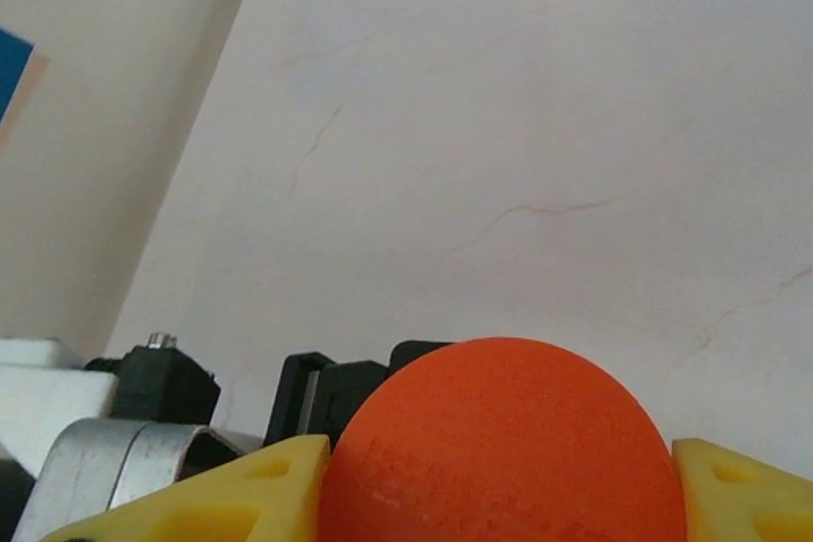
<question>Where along the depth axis is the orange cap @ <503, 487>, counting from the camera?</question>
<answer>approx. 8.2cm</answer>
